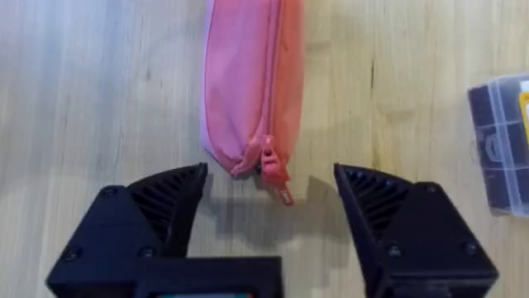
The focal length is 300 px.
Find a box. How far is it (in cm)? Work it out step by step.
Location: (504, 141)
Edges: (498, 77), (498, 213)
Size in pixels = 213 − 77 = 136 px
Physical size ≈ 13.5 cm
Distance from the camera = focal length × physical size ÷ size in pixels = 300 × 13.5 ÷ 136 = 29.8 cm
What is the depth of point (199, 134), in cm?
27.0
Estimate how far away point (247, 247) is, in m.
0.270
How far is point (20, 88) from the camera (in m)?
0.252
